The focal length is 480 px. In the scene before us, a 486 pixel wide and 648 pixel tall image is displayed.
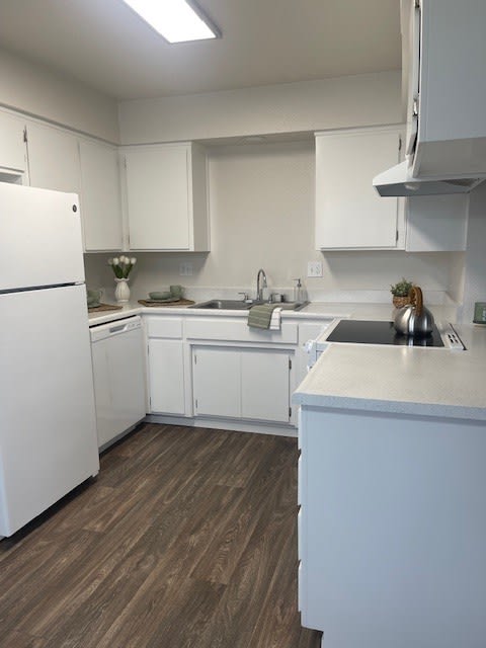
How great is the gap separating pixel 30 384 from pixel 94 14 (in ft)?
5.77

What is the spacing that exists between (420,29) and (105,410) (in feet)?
8.60

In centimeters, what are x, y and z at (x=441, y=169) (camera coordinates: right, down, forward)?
(68, -53, 166)

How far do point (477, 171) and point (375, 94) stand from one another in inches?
70.7

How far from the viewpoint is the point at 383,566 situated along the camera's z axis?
4.76 feet

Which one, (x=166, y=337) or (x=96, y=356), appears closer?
(x=96, y=356)

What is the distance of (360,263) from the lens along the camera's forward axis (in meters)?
3.62

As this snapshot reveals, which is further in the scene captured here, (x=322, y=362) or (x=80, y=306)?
(x=80, y=306)

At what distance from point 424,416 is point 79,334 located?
188cm

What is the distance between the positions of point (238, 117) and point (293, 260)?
1116mm

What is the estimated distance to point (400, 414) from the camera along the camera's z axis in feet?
4.46

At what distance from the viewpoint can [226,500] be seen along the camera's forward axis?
101 inches

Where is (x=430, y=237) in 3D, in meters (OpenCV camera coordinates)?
(0.99, -0.46, 2.57)

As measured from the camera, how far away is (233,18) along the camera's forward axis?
234 centimetres

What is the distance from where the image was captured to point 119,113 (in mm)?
3701

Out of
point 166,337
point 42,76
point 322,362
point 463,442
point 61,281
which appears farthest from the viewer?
point 166,337

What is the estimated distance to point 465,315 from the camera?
8.38 ft

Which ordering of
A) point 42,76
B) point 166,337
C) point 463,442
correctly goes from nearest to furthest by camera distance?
1. point 463,442
2. point 42,76
3. point 166,337

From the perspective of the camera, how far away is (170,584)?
6.33ft

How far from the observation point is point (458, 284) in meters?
2.81

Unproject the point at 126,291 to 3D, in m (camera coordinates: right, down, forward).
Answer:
(-0.92, -0.26, 3.81)

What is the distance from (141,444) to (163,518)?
0.97 metres
